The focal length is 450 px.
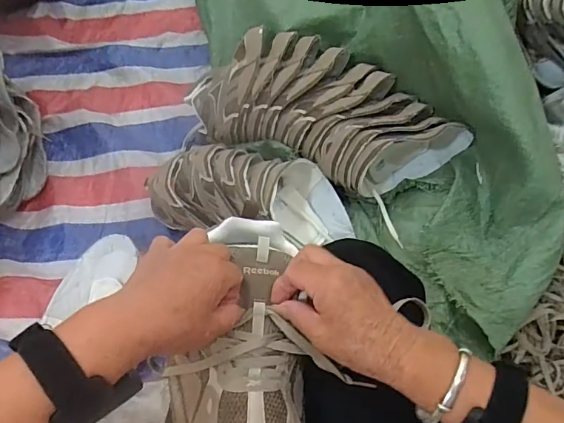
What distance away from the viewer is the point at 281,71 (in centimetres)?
83.4

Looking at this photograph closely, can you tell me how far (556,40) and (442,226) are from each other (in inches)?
18.30

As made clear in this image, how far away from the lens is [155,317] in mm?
296

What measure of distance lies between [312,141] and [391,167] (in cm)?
18.5

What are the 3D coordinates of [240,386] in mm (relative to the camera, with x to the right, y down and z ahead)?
(-35, 147, 374)

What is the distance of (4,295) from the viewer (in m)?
0.815

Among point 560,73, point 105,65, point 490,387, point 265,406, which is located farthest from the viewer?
point 105,65

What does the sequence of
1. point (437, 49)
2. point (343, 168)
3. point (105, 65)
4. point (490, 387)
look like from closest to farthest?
1. point (490, 387)
2. point (437, 49)
3. point (343, 168)
4. point (105, 65)

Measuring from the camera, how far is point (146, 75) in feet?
3.375

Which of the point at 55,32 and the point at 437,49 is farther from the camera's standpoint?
the point at 55,32

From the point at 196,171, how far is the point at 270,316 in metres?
0.444

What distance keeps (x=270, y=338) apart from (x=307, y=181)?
1.700 feet

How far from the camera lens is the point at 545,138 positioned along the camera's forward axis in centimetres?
69.4

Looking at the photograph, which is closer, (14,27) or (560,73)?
(560,73)

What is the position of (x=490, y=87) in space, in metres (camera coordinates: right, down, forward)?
(0.321, -0.191, 0.685)

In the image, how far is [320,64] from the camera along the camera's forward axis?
2.698 ft

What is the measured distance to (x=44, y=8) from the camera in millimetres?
1121

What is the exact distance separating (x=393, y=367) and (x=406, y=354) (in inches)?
0.51

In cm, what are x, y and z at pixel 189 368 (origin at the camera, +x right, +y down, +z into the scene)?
(-8.4, 14.2, 40.2)

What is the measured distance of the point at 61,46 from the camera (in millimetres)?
1064

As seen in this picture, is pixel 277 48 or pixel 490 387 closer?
pixel 490 387

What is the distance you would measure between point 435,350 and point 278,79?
2.054 feet

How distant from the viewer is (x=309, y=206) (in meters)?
0.862
